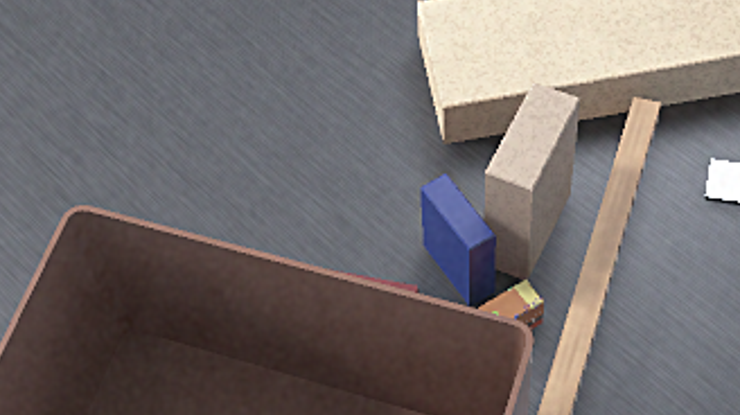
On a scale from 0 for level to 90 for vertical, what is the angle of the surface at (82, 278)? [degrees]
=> 90°
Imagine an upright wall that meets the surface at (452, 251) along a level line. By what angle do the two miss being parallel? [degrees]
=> 0°
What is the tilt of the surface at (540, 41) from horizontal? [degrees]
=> 0°
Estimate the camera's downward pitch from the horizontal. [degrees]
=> 59°
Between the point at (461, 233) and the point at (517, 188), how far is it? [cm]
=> 4 centimeters
